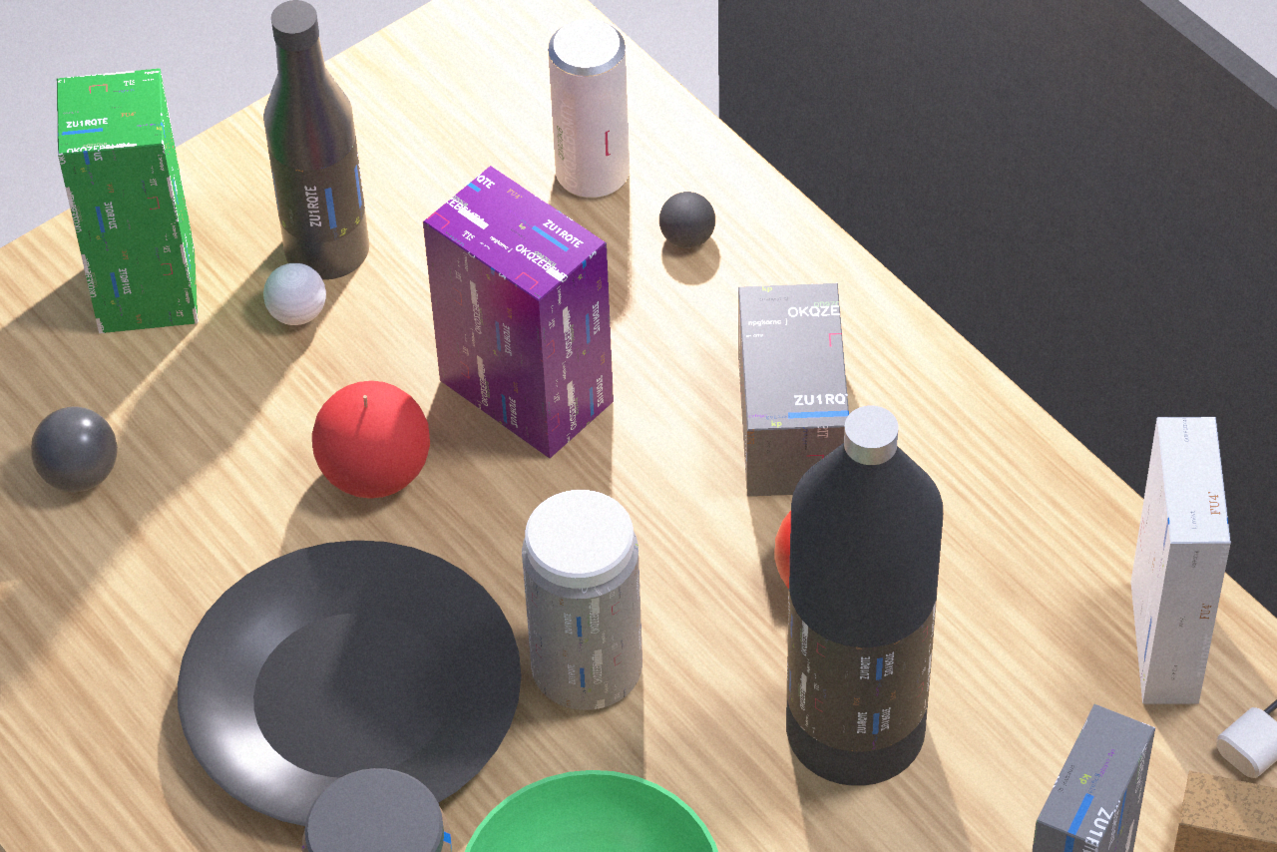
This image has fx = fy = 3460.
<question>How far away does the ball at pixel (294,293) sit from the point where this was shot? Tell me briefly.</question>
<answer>2.4 m or so.</answer>
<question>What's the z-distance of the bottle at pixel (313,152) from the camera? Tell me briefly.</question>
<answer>It's about 2.3 m away.</answer>
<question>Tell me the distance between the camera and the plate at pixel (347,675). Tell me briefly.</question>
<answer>That's 2.2 m.</answer>
